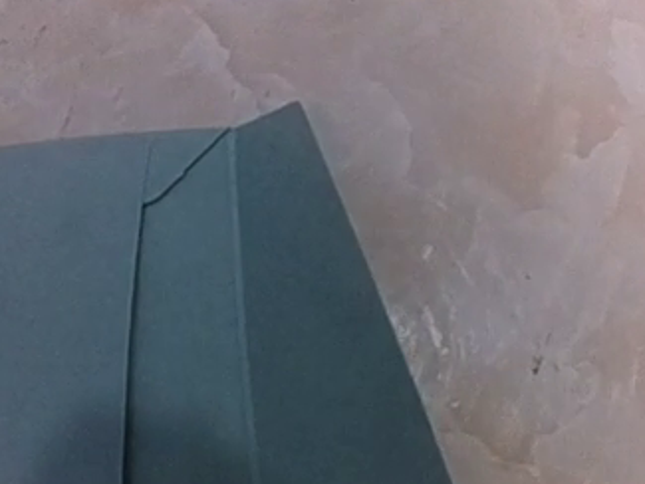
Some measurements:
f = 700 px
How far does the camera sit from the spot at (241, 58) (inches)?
The camera is 5.4 inches from the spot at (241, 58).

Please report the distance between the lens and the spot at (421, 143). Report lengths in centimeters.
13.7 centimeters, roughly.

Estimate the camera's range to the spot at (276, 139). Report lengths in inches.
Its depth is about 5.3 inches.

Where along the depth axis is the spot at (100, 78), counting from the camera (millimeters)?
I'd estimate 134 millimeters.

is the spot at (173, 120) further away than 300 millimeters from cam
no

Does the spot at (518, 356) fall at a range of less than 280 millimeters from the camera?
yes

